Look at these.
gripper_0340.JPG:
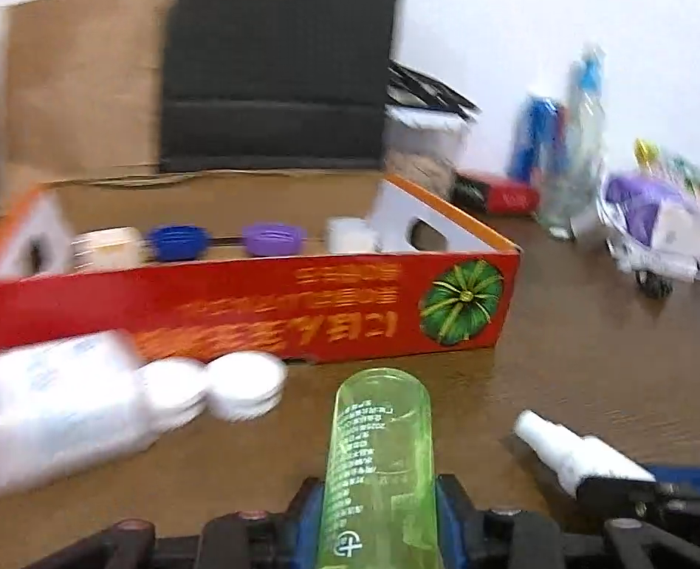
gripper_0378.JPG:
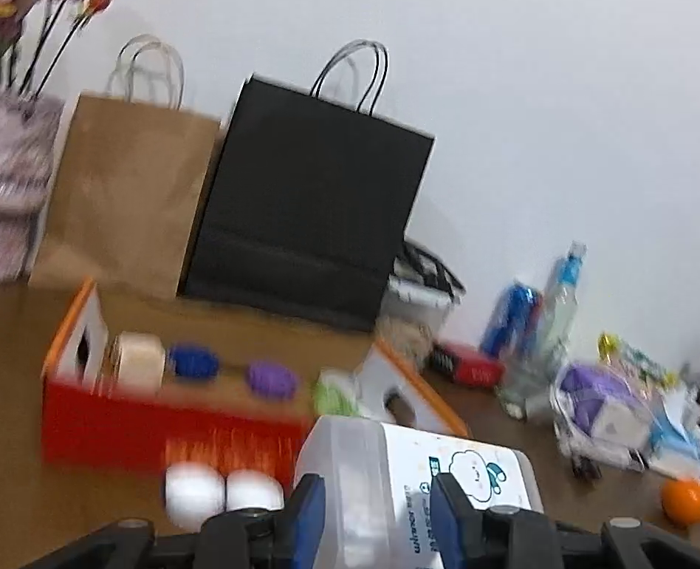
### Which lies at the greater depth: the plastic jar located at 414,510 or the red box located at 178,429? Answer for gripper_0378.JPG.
The red box is further away.

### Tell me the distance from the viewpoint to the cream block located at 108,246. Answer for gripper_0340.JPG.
The cream block located at 108,246 sits about 39.4 cm away.

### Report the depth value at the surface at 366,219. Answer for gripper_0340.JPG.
That's 53.9 cm.

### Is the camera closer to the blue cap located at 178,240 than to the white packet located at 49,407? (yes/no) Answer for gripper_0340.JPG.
no

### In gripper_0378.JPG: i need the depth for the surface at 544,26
About 80.5 cm.

